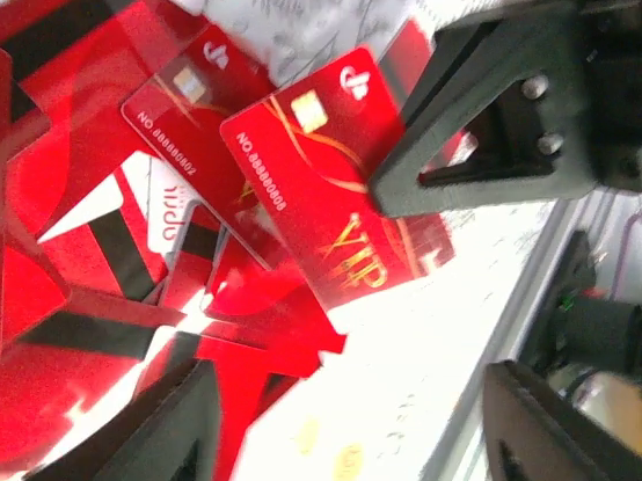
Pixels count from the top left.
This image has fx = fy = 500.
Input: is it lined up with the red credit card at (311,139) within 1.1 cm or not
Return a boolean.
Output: false
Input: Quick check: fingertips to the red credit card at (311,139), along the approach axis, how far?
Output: roughly 80 mm
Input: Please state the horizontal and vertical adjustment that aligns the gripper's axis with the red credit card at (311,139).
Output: 13 mm left and 23 mm up
